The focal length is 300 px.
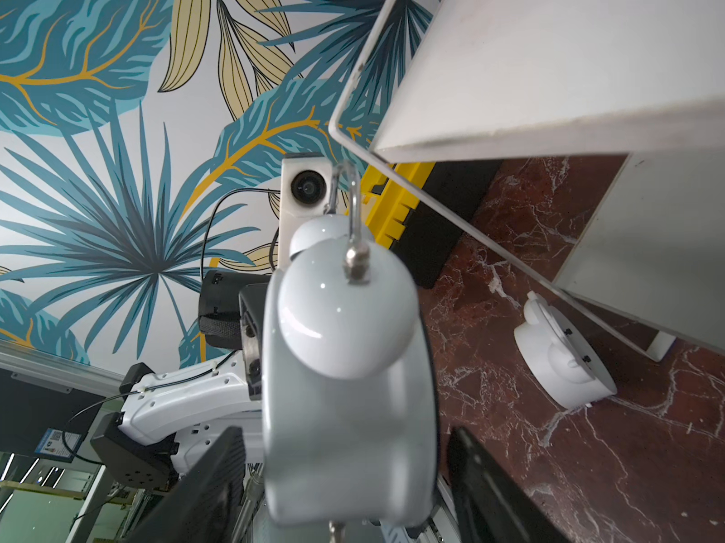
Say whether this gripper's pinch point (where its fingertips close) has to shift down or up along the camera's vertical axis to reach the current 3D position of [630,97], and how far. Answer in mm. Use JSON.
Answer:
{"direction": "up", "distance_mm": 77}

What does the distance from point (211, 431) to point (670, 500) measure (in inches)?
17.77

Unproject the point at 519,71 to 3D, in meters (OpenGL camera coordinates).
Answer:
(0.041, 0.049, -0.083)

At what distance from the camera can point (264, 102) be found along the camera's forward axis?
0.567m

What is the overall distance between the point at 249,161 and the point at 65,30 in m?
0.316

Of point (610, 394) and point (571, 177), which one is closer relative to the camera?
point (610, 394)

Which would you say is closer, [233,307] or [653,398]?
[233,307]

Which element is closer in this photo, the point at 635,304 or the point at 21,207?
the point at 635,304

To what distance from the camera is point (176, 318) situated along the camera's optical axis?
24.55 inches

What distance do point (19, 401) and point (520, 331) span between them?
98.2 centimetres

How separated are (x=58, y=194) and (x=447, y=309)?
27.72 inches

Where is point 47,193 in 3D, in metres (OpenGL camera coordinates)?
(-0.543, 0.125, -0.489)

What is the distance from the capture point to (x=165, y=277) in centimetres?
59.2

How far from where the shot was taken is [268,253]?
2.131ft

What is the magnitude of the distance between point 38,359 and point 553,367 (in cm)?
84.5

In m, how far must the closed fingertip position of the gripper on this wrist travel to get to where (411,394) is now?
0.027

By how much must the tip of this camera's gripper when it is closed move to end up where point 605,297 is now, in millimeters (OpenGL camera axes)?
(160, 34, -111)

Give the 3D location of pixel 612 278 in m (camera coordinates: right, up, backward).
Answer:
(0.160, -0.004, -0.207)

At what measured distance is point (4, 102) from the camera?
1.434 feet

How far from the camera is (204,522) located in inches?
2.73

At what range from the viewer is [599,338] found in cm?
34.9

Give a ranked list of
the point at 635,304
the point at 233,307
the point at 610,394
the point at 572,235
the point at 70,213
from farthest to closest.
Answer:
the point at 70,213 > the point at 572,235 > the point at 610,394 > the point at 233,307 > the point at 635,304

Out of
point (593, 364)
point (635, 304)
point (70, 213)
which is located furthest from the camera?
point (70, 213)

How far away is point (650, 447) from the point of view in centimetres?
28.5

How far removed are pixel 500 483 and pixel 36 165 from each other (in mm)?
733

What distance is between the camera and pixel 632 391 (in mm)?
310

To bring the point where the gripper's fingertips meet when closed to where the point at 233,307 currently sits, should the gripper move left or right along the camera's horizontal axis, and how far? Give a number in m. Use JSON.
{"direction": "left", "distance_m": 0.108}
